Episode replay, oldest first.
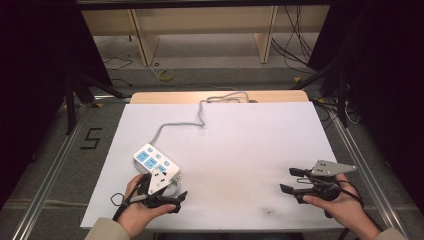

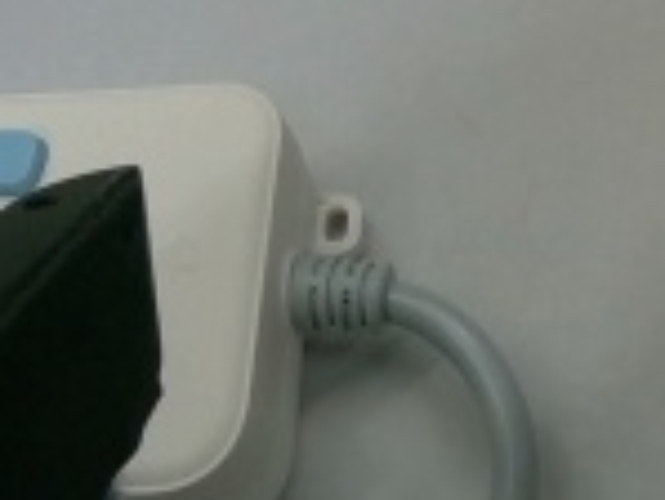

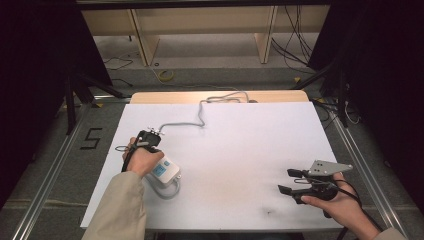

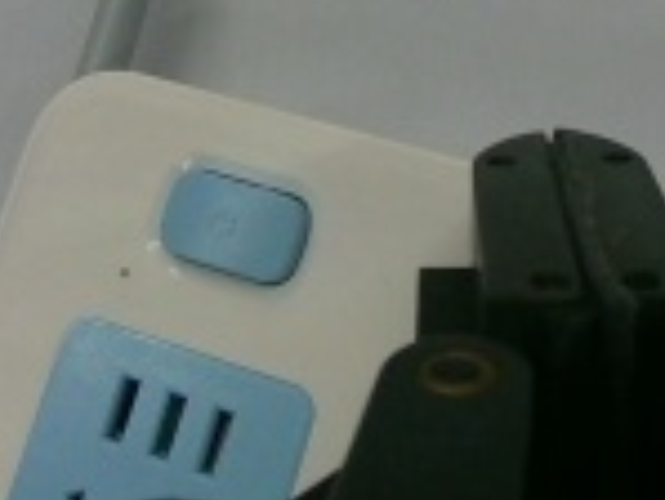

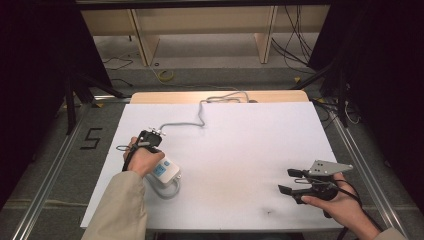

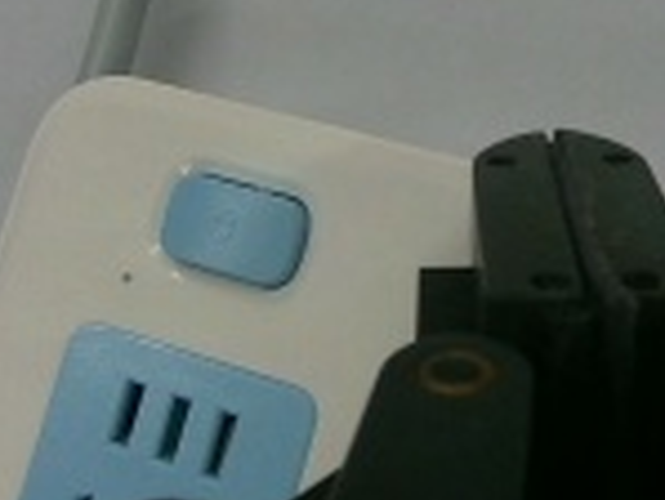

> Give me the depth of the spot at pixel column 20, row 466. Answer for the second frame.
Depth: 7.8 cm.
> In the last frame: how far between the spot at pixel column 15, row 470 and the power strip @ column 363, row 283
4.9 cm or so.
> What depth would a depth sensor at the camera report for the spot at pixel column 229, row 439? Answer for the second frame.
Somewhere near 15.0 cm.
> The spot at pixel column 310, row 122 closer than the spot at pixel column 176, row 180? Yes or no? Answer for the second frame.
No
